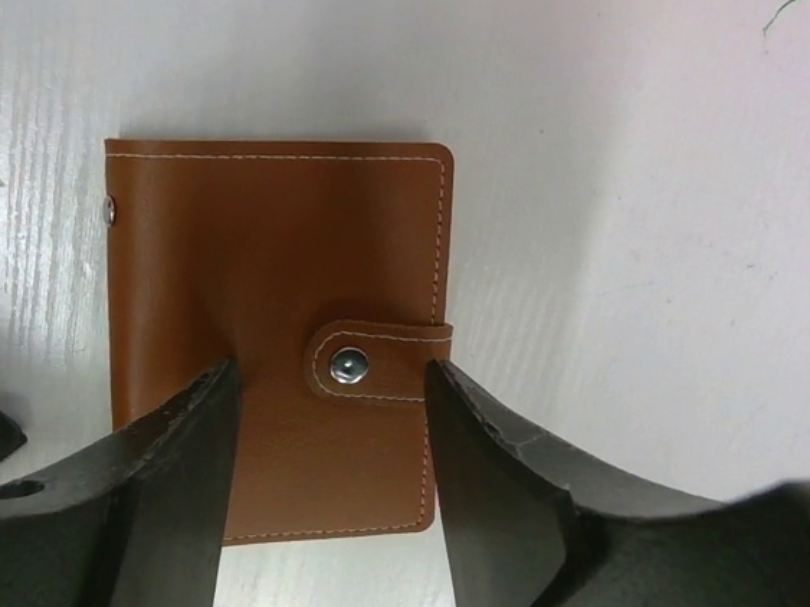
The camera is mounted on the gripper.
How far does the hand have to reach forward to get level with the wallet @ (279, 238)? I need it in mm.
About 23 mm
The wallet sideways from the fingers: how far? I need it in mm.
12 mm left
